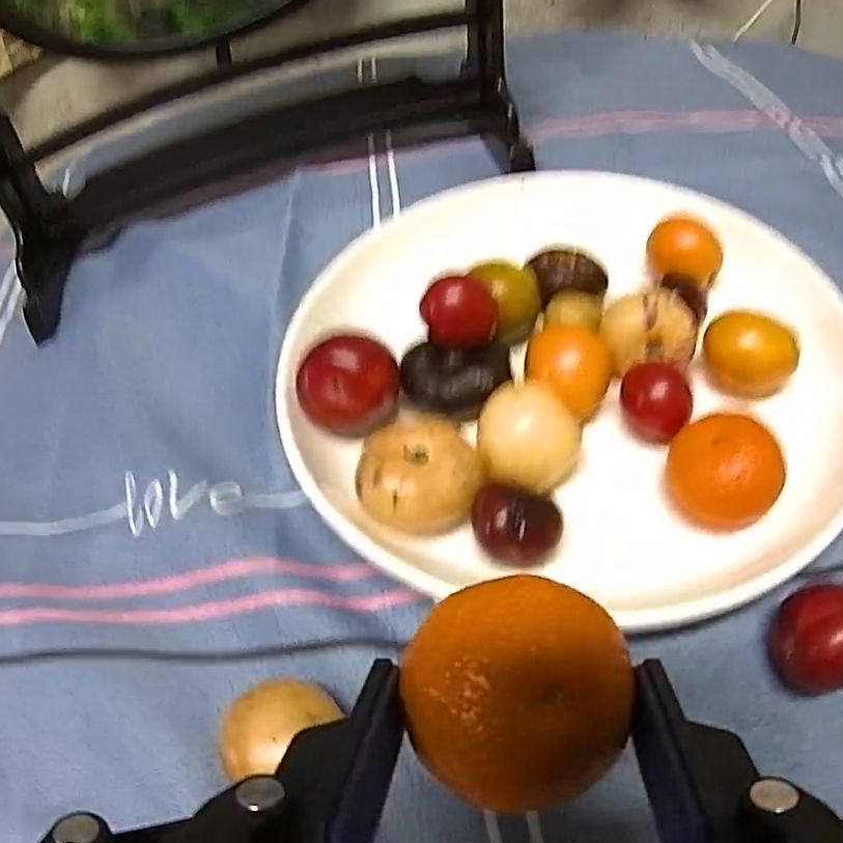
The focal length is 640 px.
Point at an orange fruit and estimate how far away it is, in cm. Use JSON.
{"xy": [516, 687], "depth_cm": 10.2}
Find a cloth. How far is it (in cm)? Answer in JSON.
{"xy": [90, 552], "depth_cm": 24.2}
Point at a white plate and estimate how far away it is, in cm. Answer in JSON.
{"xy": [655, 570], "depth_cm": 22.6}
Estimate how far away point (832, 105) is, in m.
0.41
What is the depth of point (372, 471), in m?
0.21
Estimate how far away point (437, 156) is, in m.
0.40
